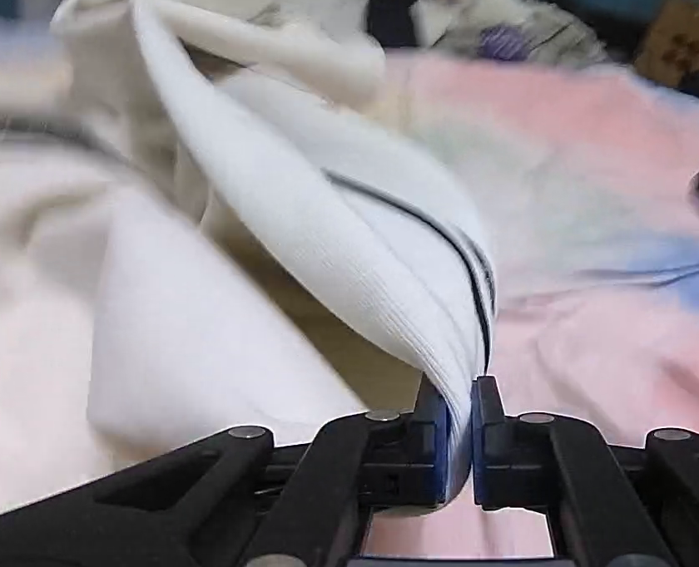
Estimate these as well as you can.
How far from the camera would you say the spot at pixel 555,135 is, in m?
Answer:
I'd estimate 0.611 meters.
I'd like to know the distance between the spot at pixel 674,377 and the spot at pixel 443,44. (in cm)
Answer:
105.2 centimeters
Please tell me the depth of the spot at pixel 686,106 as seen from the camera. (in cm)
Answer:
The camera is 73.2 centimeters from the spot at pixel 686,106.
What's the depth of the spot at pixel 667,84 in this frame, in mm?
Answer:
Depth: 1694 millimeters.
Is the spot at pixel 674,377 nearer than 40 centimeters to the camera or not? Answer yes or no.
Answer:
Yes
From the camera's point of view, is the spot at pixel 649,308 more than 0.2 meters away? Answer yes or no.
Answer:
Yes
